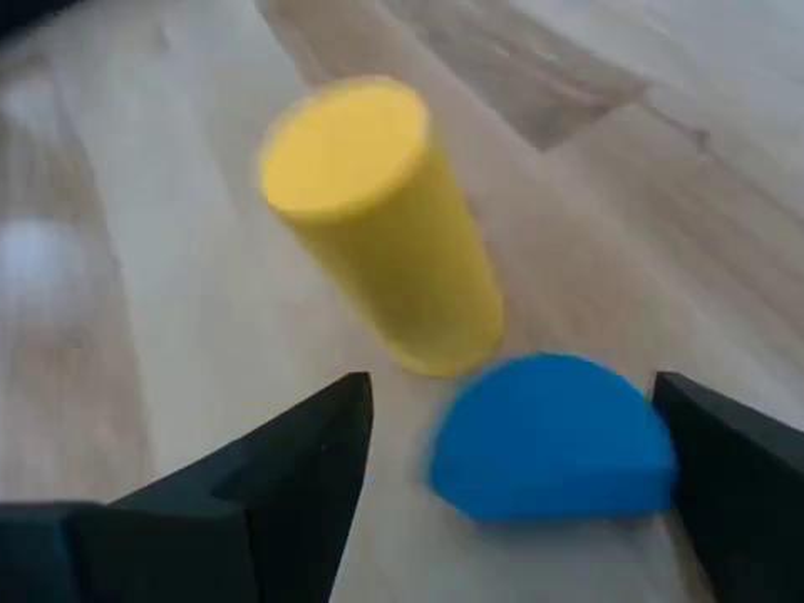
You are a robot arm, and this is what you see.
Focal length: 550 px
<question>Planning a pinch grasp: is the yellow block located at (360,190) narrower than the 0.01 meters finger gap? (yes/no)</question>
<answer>no</answer>
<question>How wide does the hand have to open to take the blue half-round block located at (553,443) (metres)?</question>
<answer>About 0.028 meters across.</answer>
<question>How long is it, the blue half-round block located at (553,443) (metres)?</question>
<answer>It comes to about 0.040 meters.</answer>
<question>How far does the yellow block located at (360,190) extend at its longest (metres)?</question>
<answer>Roughly 0.066 meters at its longest.</answer>
